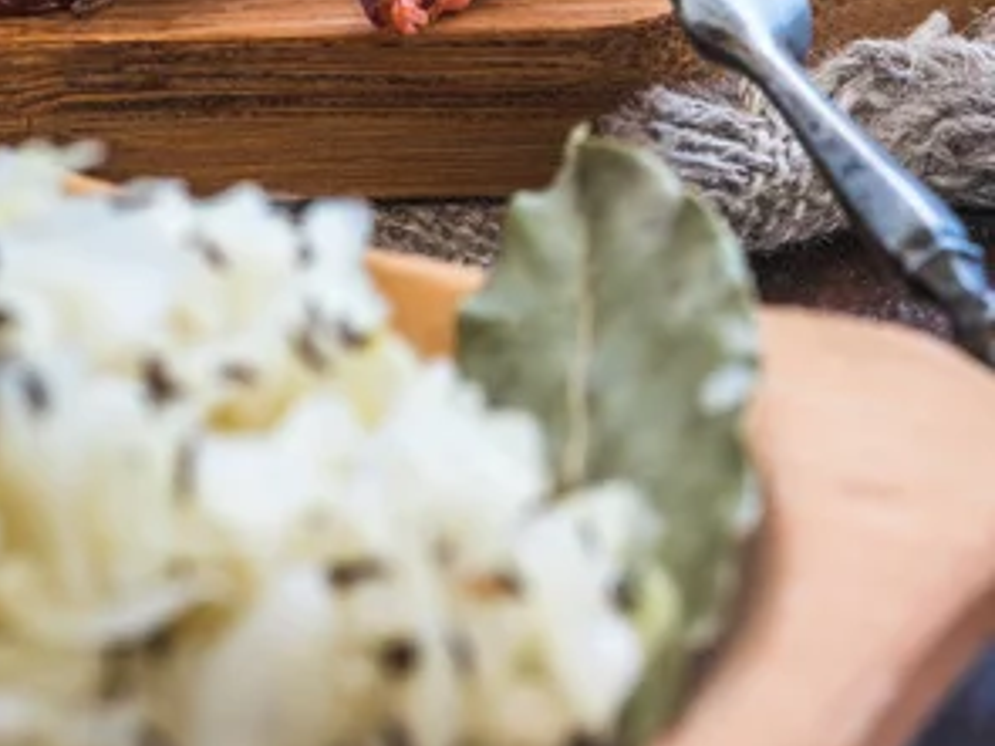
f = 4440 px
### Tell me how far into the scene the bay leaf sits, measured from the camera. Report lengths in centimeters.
30.6

